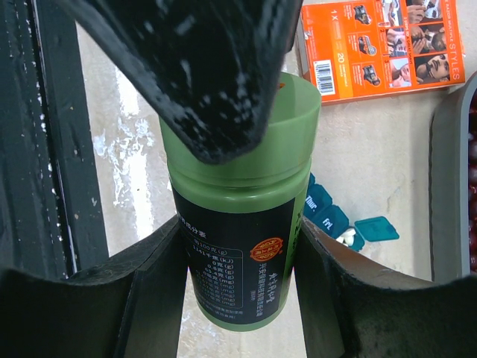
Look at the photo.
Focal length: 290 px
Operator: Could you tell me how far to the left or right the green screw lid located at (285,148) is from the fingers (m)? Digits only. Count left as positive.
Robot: -0.013
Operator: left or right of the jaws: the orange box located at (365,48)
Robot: right
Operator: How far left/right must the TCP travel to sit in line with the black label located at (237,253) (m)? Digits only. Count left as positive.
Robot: 0.001
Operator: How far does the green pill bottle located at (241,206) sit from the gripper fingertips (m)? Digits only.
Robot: 0.064
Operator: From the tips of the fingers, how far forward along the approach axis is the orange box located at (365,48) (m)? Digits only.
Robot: 0.218
